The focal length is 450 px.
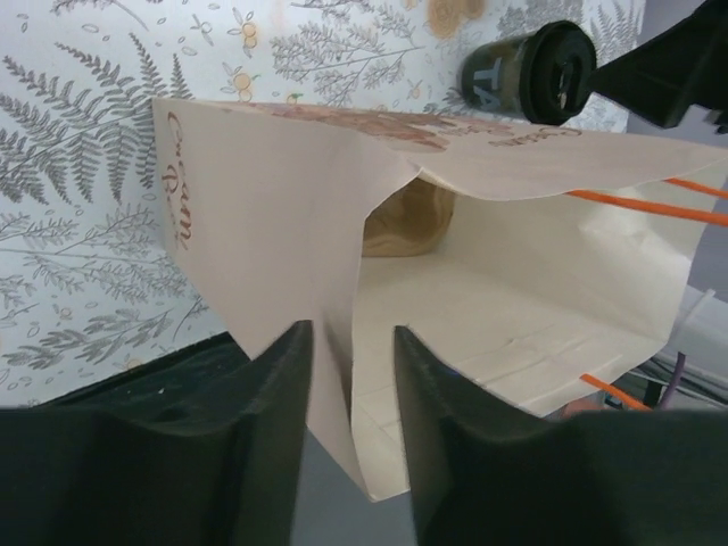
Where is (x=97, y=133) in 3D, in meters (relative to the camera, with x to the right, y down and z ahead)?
(-0.171, -0.095, 0.293)

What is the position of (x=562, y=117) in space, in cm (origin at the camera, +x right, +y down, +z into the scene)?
(18.4, -14.2, 39.3)

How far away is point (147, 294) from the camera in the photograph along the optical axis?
1.130 feet

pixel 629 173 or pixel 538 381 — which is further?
pixel 538 381

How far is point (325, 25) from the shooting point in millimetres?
357

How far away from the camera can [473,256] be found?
354mm

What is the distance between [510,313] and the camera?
0.30 metres

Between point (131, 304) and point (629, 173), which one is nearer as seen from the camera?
point (629, 173)

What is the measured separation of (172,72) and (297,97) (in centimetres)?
9.8

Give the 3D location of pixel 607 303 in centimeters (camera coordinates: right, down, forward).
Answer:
(16.0, 1.6, 28.0)

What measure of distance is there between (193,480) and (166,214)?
30.9cm

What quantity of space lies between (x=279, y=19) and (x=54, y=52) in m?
0.15

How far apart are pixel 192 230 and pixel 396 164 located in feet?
0.58

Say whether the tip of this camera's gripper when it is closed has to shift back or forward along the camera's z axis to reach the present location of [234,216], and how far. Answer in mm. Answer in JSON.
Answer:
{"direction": "forward", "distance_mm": 44}

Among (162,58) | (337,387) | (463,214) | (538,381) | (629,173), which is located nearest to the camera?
(337,387)

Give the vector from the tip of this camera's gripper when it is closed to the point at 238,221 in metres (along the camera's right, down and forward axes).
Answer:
(-0.048, -0.042, 0.040)

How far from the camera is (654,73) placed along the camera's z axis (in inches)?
11.51

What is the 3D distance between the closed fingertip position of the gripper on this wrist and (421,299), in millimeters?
175

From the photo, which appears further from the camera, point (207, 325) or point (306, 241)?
point (207, 325)

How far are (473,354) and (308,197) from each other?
0.16m

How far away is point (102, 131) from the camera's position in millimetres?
294

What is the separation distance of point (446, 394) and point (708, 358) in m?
0.48

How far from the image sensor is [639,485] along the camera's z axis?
3.0 centimetres

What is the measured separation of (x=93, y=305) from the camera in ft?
1.07

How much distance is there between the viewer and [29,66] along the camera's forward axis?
263 mm

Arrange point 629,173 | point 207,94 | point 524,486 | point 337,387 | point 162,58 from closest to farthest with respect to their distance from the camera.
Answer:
point 524,486, point 337,387, point 629,173, point 162,58, point 207,94

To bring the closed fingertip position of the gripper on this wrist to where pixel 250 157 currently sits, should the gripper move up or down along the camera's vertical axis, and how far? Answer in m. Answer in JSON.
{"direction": "up", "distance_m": 0.064}
